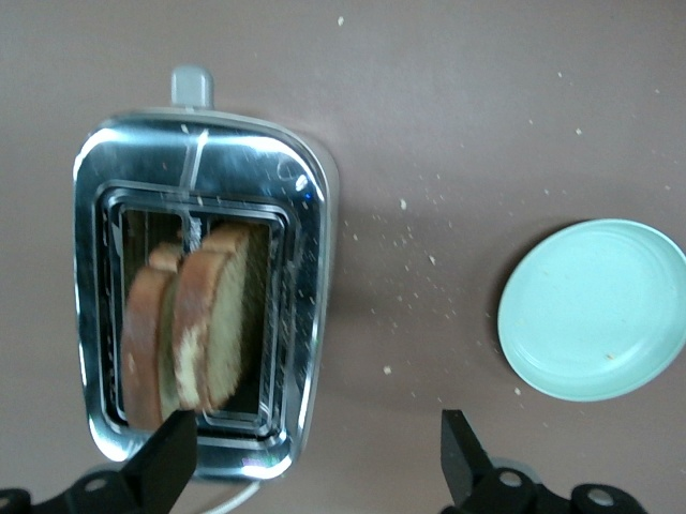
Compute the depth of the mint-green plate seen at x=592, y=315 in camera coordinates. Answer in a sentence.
I'd estimate 0.44 metres.
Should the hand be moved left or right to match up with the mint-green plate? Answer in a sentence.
Pretty sure it's right.
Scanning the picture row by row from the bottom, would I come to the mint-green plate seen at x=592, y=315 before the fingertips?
No.
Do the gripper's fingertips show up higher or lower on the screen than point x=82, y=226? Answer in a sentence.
In the shot, the gripper's fingertips appear lower than point x=82, y=226.
